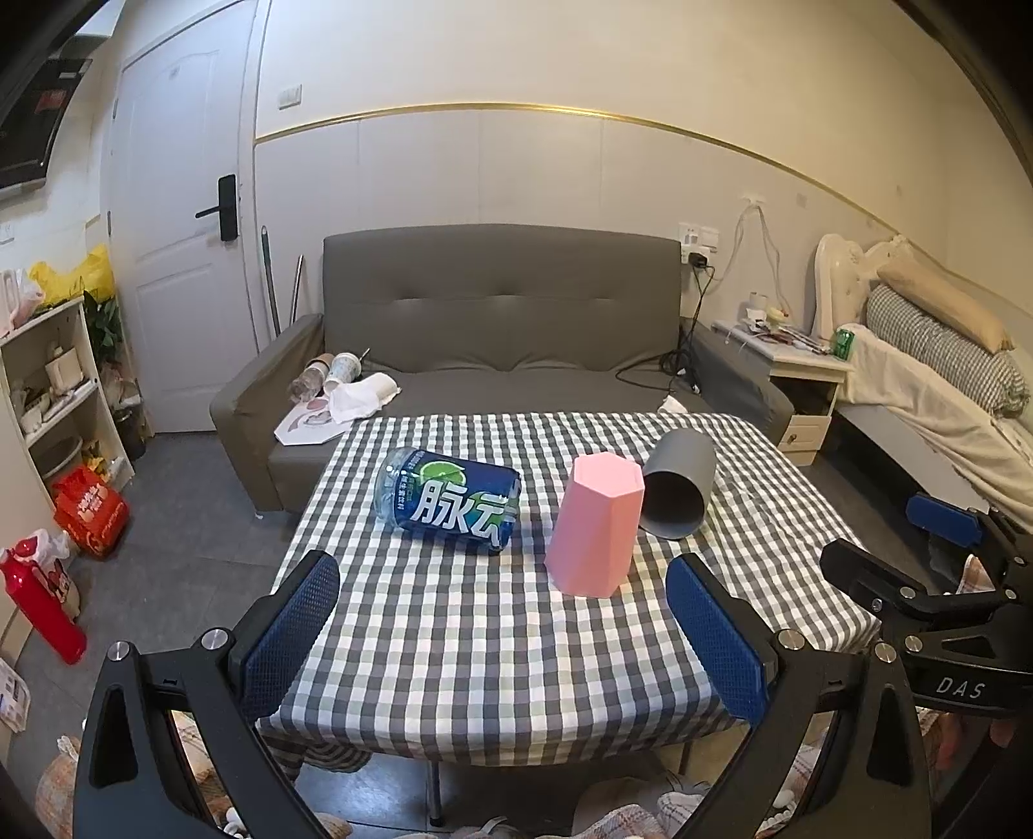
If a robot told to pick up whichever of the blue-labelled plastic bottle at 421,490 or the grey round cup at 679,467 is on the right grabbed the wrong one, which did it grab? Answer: the blue-labelled plastic bottle
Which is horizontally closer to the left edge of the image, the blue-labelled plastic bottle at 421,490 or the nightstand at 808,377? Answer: the blue-labelled plastic bottle
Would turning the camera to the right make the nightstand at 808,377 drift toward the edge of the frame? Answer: no
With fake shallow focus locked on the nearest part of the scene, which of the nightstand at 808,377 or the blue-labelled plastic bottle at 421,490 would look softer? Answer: the nightstand
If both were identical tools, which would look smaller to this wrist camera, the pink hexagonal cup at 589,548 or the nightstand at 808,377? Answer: the nightstand
